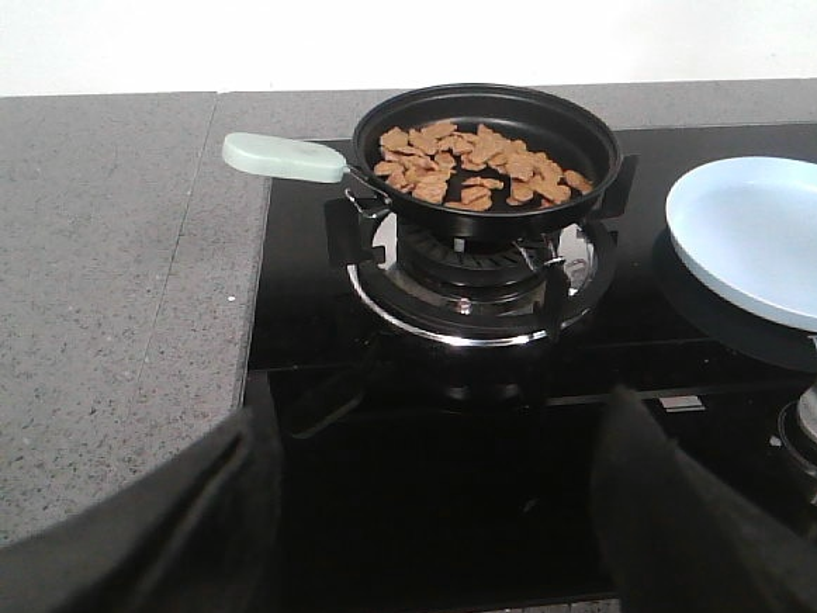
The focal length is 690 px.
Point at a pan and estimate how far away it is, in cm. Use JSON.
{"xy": [557, 127], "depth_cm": 46.4}
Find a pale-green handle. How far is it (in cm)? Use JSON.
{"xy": [255, 153], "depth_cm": 34.4}
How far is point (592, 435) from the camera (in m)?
0.369
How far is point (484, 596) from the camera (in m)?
0.305
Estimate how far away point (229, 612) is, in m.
0.095
